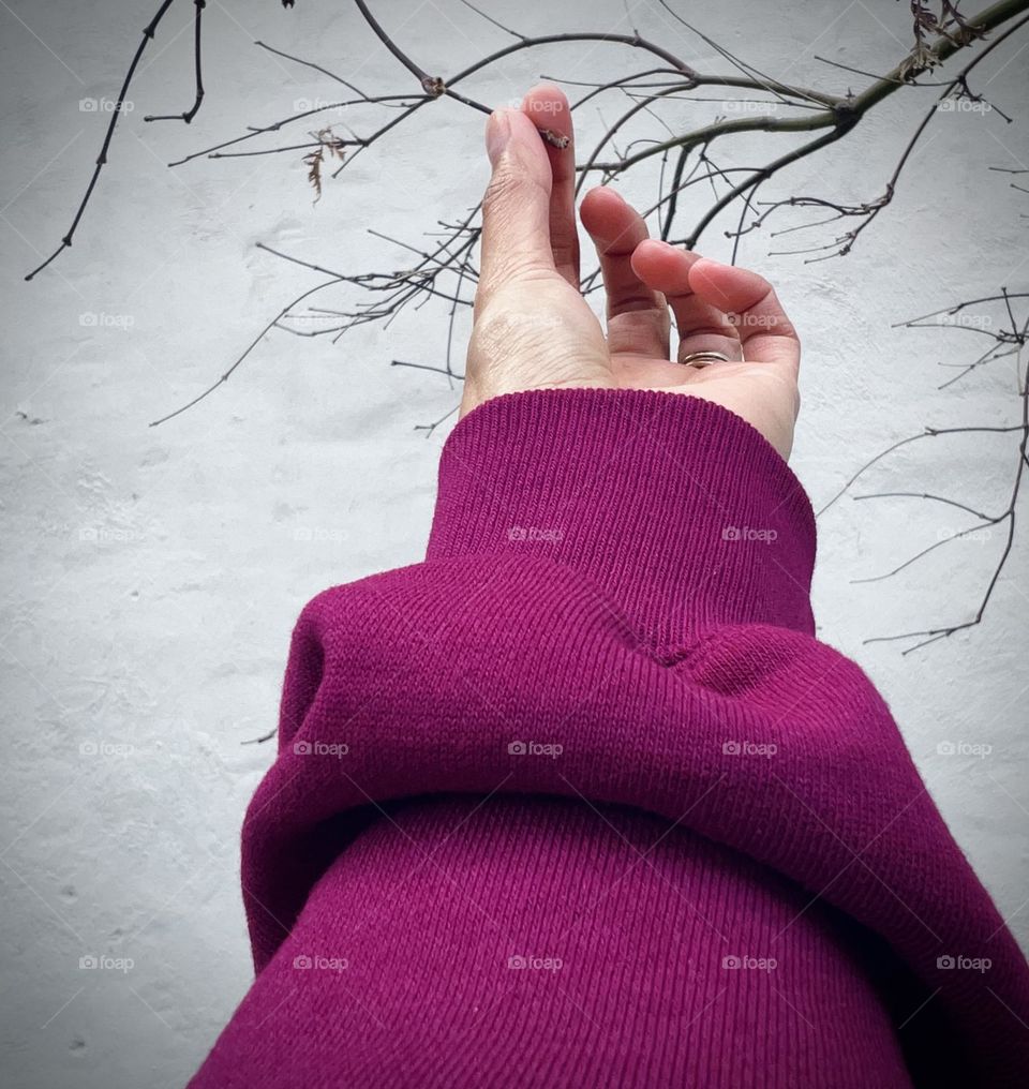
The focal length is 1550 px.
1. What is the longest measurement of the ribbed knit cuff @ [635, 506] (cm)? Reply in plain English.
9.0 centimeters or so.
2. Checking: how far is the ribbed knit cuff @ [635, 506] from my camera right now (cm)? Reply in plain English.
35.8 centimeters from the camera.
